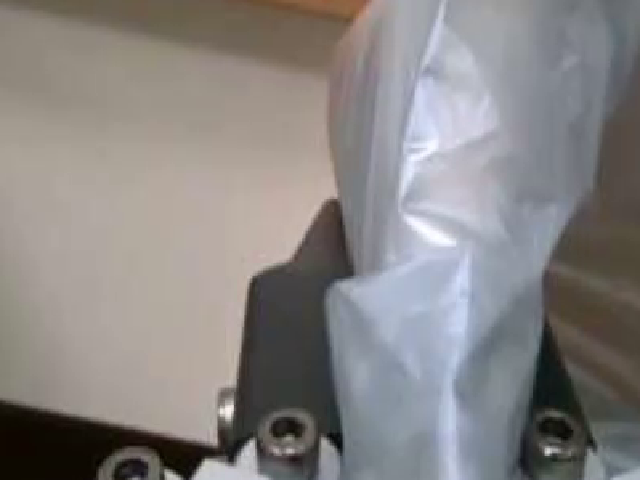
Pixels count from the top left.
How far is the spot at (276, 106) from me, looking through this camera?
276 millimetres
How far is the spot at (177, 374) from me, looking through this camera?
314 millimetres
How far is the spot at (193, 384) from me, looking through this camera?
315 millimetres
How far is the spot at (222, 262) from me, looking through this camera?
297 millimetres
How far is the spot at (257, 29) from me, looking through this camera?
266 millimetres
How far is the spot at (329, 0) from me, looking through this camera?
254 millimetres
